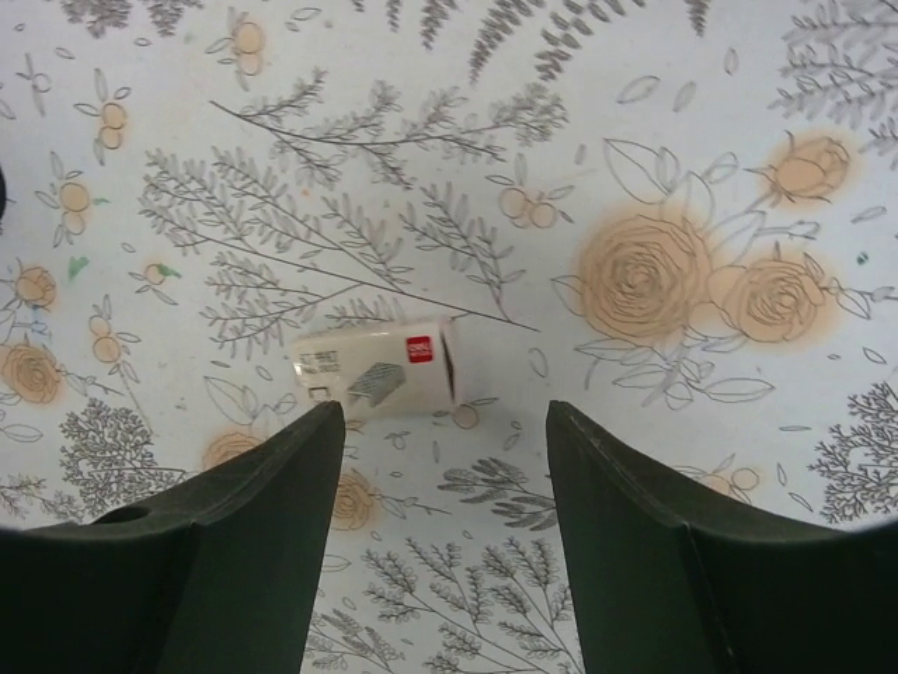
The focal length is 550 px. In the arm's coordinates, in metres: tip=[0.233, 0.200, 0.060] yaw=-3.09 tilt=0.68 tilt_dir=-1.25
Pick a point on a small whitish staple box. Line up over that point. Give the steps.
Small whitish staple box: at (382, 368)
Going straight down, the gripper lands at: (475, 368)
Offset right in the image ≈ -0.029 m
Offset up in the image ≈ 0.002 m
Image right, in the arm's axes = (cos(yaw), sin(yaw)) = (cos(-3.09), sin(-3.09)) = (-0.999, -0.052)
Image up, in the arm's axes = (-sin(yaw), cos(yaw)) = (0.052, -0.999)
Move = offset right × image right + offset up × image up = -0.029 × (-0.999, -0.052) + 0.002 × (0.052, -0.999) = (0.029, 0.000) m
Goal = tip + move = (0.233, 0.200) + (0.029, 0.000) = (0.262, 0.200) m
Distance to move = √(0.029² + 0.000²) = 0.029 m
Lined up before moving (within 0.02 m)? 0.029 ≥ 0.02, so no
